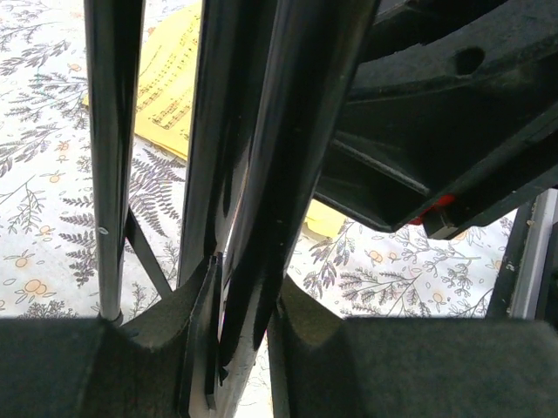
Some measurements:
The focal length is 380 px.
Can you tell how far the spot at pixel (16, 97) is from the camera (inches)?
15.0 inches
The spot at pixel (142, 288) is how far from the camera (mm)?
299 millimeters
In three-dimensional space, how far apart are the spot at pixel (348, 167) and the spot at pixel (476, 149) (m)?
0.040 meters
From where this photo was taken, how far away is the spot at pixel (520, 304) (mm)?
383 millimeters
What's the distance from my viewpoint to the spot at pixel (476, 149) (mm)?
114 millimeters
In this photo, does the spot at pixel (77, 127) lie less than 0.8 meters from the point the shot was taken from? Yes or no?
yes
